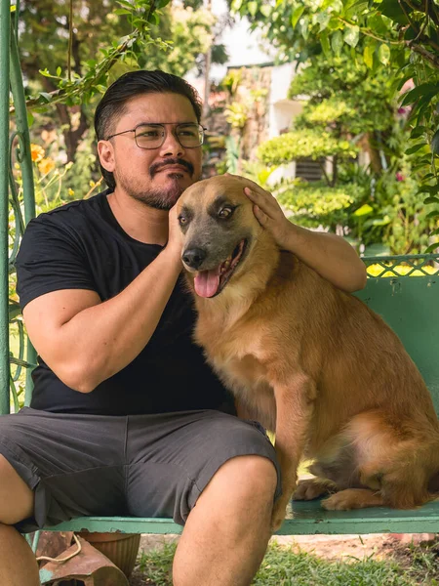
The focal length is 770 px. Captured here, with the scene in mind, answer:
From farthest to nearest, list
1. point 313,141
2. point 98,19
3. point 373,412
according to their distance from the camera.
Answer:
1. point 98,19
2. point 313,141
3. point 373,412

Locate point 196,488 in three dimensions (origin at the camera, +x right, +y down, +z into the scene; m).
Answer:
(-0.06, 0.51, 2.02)

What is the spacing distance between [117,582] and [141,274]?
1567 mm

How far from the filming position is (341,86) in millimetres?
11391

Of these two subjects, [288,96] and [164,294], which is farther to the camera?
[288,96]

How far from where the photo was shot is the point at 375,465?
7.56 feet

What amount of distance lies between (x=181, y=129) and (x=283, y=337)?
0.79 meters

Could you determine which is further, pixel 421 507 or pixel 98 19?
pixel 98 19

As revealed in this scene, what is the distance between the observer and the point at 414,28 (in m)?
2.51

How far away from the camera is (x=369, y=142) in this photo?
12.1m

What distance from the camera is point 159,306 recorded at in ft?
7.16

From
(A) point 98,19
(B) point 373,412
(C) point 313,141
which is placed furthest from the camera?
(A) point 98,19

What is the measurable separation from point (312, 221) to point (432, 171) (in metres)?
8.61

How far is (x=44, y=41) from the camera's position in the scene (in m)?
15.0

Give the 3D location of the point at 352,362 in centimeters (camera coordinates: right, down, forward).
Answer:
(43, 22, 246)

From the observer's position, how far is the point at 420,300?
304 centimetres

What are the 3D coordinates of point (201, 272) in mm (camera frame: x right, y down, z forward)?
(-53, -59, 2256)

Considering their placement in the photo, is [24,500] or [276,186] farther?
[276,186]

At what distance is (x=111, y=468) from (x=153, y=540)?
77.3 inches

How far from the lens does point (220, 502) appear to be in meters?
1.93

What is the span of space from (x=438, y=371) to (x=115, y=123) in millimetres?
1560

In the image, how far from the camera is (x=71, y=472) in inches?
85.7

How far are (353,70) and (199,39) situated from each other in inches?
370
